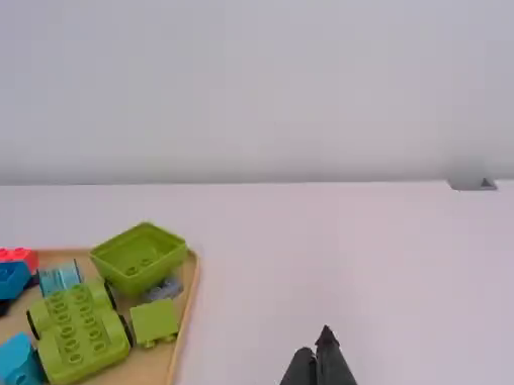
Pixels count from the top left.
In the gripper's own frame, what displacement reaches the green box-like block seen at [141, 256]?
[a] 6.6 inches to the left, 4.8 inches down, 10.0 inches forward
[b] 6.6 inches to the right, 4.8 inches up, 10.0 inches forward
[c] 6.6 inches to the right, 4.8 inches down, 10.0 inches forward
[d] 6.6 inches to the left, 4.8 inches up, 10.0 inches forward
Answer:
[a]
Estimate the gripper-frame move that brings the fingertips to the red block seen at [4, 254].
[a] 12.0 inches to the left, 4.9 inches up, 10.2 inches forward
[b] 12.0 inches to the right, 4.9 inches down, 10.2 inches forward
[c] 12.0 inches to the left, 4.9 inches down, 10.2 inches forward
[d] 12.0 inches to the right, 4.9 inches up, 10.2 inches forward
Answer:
[c]
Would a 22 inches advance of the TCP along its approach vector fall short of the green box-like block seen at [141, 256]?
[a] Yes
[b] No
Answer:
[b]
